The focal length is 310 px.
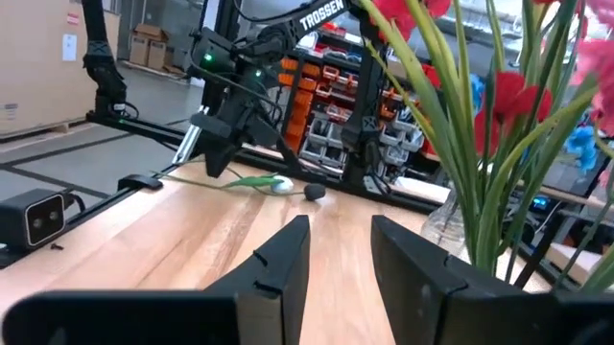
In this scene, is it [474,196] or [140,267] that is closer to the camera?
[474,196]

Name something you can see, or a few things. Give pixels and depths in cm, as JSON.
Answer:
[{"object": "green stem", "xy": [259, 182], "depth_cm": 60.9}]

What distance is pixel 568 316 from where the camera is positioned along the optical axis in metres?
0.035

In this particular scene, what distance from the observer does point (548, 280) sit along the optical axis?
567mm

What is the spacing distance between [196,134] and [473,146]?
61.7cm

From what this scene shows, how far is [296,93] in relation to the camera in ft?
8.334

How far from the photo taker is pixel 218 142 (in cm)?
50.6

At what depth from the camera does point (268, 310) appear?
4.8 cm

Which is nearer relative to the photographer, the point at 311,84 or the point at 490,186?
the point at 490,186

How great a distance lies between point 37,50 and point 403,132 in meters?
2.674

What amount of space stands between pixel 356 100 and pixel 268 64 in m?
0.233

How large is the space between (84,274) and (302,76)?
2406 millimetres

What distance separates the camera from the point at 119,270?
31.5 centimetres

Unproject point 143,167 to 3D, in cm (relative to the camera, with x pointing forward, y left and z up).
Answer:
(251.0, 134.0, 5.7)

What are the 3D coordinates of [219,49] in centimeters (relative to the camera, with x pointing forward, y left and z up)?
(48.5, 14.0, 19.6)

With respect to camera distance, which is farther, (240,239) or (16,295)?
(240,239)

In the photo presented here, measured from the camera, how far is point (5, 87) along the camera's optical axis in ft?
6.712

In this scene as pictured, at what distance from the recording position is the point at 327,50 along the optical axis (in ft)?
8.292
